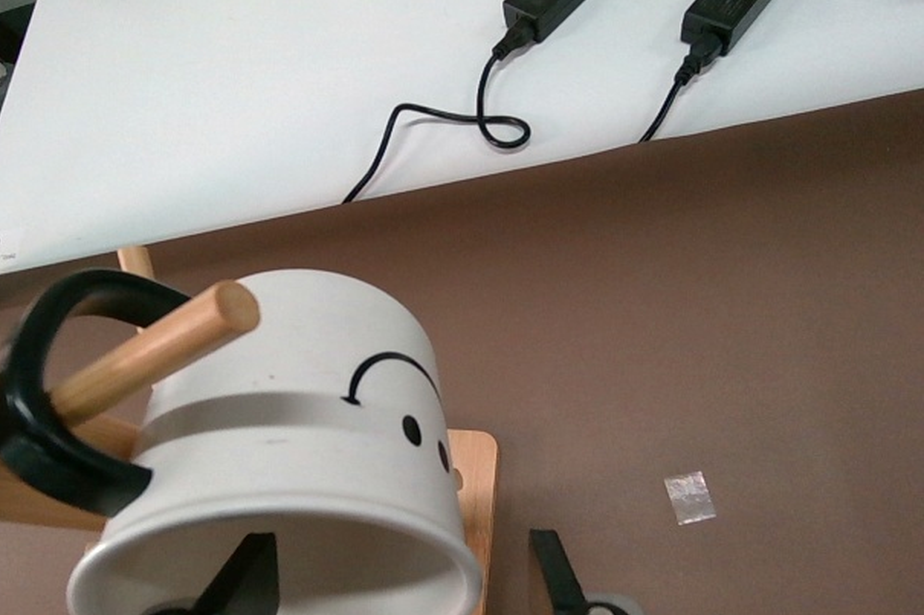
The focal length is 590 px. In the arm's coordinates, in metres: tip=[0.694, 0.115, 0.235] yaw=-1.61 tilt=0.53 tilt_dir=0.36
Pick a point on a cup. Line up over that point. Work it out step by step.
Cup: pixel (304, 434)
Going straight down, the gripper lands at: (413, 558)
Gap right in the image ≈ -0.007 m
Gap up in the image ≈ 0.024 m
Image right, in the arm's axes = (cos(yaw), sin(yaw)) = (cos(-1.61), sin(-1.61)) = (-0.039, -0.999)
Image up, in the arm's axes = (-sin(yaw), cos(yaw)) = (0.999, -0.039)
Move = gap right × image right + gap up × image up = -0.007 × (-0.039, -0.999) + 0.024 × (0.999, -0.039) = (0.024, 0.006) m
New position = tip + move = (0.694, 0.115) + (0.024, 0.006) = (0.718, 0.121) m
Distance to move = √(0.024² + 0.006²) = 0.025 m
Lined up before moving (within 0.02 m)? 0.025 ≥ 0.02, so no
